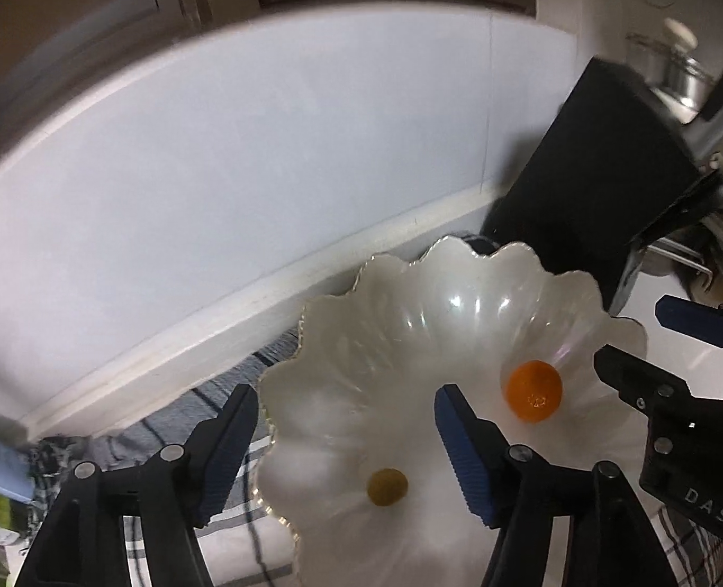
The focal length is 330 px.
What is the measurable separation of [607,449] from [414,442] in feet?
0.507

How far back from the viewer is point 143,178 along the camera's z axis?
158 millimetres

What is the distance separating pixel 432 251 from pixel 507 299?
0.075 meters

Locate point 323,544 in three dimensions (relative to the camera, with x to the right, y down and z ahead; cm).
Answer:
(-1.9, 14.0, 14.1)

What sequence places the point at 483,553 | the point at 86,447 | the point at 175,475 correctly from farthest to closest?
the point at 86,447 > the point at 483,553 > the point at 175,475

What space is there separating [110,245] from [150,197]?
0.045m

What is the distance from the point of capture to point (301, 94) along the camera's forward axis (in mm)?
179

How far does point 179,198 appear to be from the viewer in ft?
0.594

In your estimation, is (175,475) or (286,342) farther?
(286,342)

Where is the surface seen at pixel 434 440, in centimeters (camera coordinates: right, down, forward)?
(5.4, 10.6, 21.5)

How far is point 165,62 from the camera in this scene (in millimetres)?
122

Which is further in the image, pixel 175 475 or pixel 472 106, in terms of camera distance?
pixel 472 106

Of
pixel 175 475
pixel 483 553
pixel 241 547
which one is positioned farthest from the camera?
pixel 241 547

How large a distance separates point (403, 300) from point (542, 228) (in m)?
0.146

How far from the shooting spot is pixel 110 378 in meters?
0.222

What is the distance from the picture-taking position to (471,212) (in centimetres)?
32.6

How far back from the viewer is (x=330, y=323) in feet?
0.750

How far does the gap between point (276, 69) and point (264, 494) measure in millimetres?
246

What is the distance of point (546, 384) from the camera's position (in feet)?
0.644

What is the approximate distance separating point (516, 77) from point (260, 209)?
0.930 ft

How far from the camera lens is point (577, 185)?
202mm

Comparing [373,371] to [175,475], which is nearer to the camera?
[175,475]

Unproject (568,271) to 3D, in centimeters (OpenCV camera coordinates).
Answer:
(18.3, -2.1, 24.6)
